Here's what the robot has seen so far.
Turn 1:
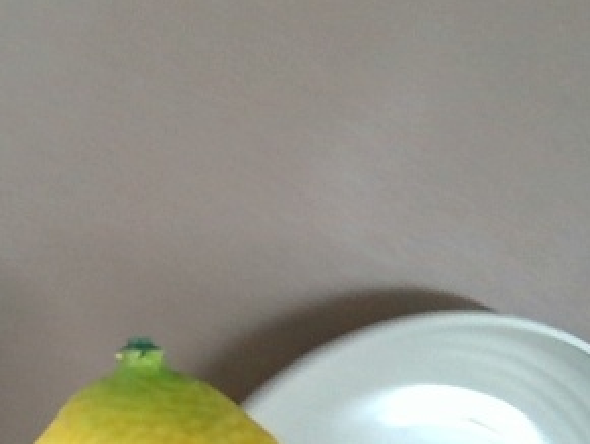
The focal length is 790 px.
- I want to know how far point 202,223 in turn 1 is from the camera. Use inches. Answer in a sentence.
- I'd estimate 10.1 inches.
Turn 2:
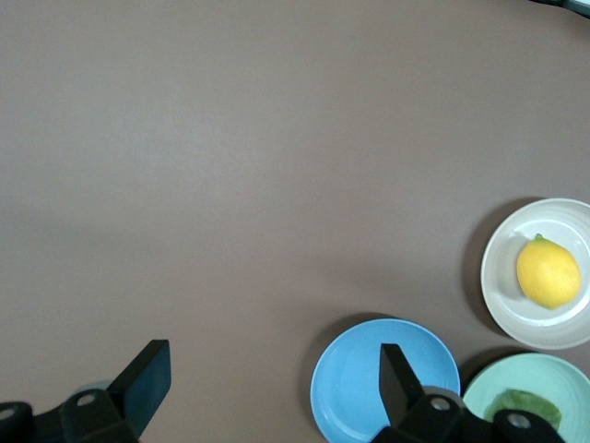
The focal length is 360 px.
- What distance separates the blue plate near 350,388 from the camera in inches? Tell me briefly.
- 19.0 inches, roughly.
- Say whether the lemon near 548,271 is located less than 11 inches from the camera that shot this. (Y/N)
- N
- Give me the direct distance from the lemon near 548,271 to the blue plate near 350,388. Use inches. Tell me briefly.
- Roughly 11.4 inches.
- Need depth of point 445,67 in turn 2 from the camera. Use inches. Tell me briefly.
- Approximately 18.5 inches.
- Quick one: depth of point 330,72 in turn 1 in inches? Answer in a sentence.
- I'd say 10.5 inches.
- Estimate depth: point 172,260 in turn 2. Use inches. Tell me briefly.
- 18.6 inches.
